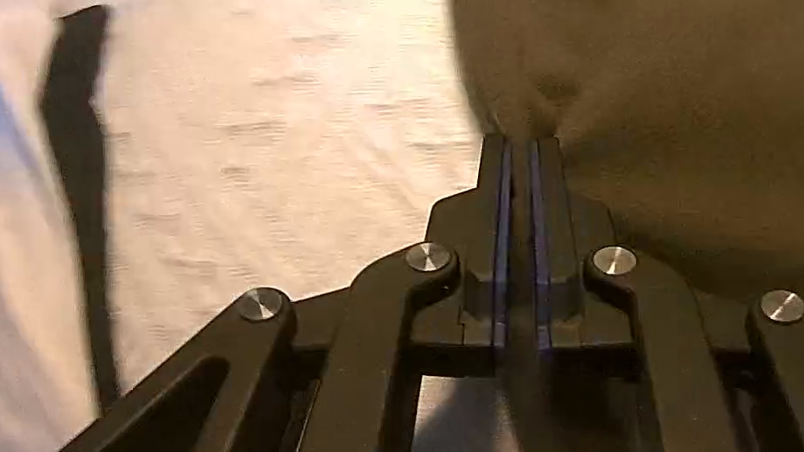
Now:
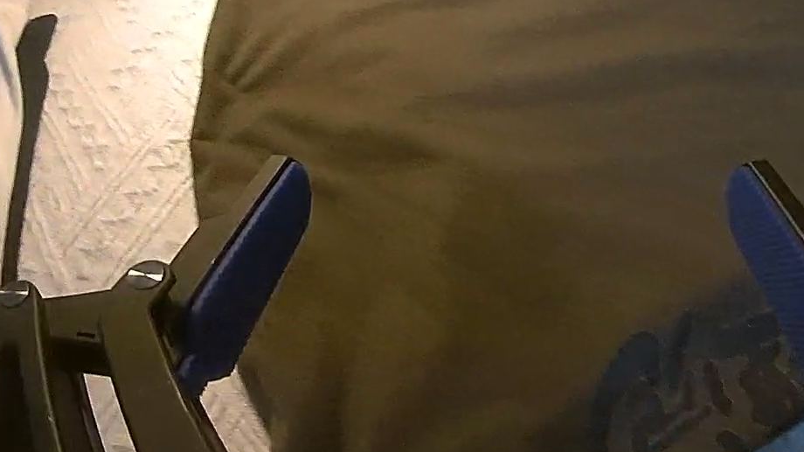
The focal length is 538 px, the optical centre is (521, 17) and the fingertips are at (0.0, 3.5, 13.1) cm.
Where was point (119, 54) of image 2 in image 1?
[235, 82]
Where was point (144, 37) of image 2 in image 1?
[277, 44]
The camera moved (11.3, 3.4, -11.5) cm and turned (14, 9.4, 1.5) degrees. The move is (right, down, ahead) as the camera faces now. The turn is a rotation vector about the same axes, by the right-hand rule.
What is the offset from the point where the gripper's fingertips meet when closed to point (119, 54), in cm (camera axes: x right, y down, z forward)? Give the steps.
Same point in image 1: (235, 82)
Lens distortion: noticeable, but triangulation still works here
Corrected for the turn = (235, 82) rotated by (-14, -9.4, -1.5) degrees = (87, 250)
Parallax in y = 250 − 54 = 196 px
Pixels from centre = 250 − 17 = 233 px
Depth = (focal length × move down − pixels from centre × move ahead) ÷ parallax = (538 × 3.4 − 233 × (-11.5)) ÷ 196 = (1829.2 − (-2679.5)) ÷ 196 = 4508.7 ÷ 196 = 23.0 cm
Right of the camera ≈ -21.7 cm
Down from the camera ≈ 2.0 cm
Offset = (right, down, depth) − fingertips = (-21.7, 2.0, 23.0) − (0.0, 3.5, 13.1) = (-21.7, -1.5, 9.9) cm
Between the fingers? no
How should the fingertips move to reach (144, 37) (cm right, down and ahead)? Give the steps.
Same point in image 1: (277, 44)
Lens distortion: noticeable, but triangulation still works here
Corrected for the turn = (277, 44) rotated by (-14, -9.4, -1.5) degrees = (148, 199)
Parallax in y = 199 − 37 = 162 px
Pixels from centre = 199 − 17 = 182 px
Depth = (focal length × move down − pixels from centre × move ahead) ÷ parallax = (538 × 3.4 − 182 × (-11.5)) ÷ 162 = (1829.2 − (-2093)) ÷ 162 = 3922.2 ÷ 162 = 24.2 cm
Right of the camera ≈ -20.6 cm
Down from the camera ≈ 1.1 cm
Offset = (right, down, depth) − fingertips = (-20.6, 1.1, 24.2) − (0.0, 3.5, 13.1) = (-20.6, -2.4, 11.1) cm
Between the fingers? no
